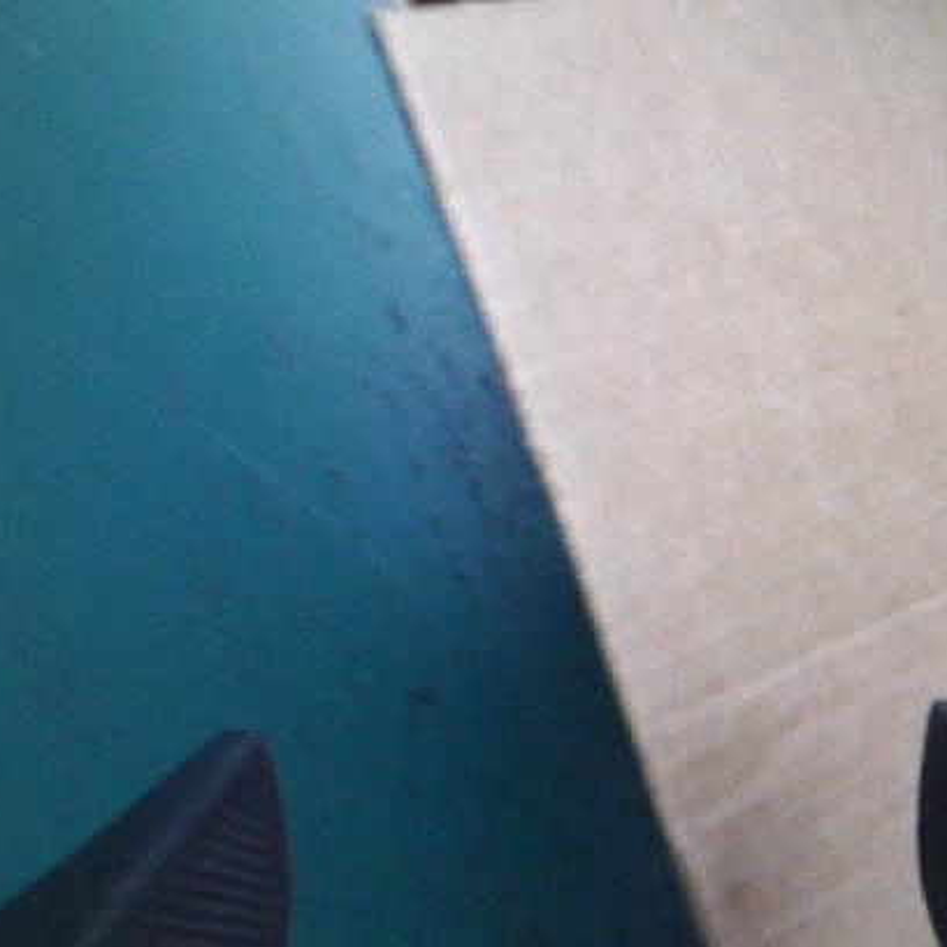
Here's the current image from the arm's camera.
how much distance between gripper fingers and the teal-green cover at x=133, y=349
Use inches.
about 7.1 in
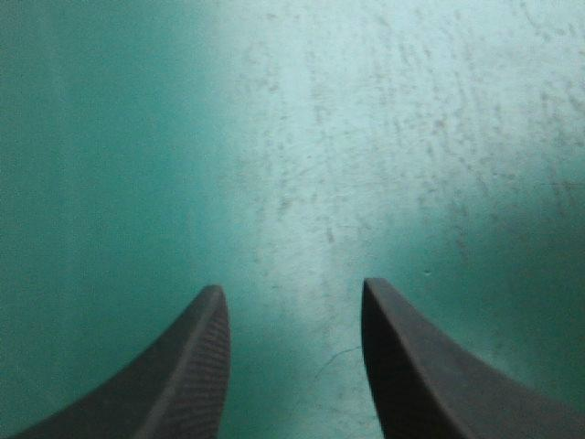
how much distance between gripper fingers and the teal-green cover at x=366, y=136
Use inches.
about 7.4 in
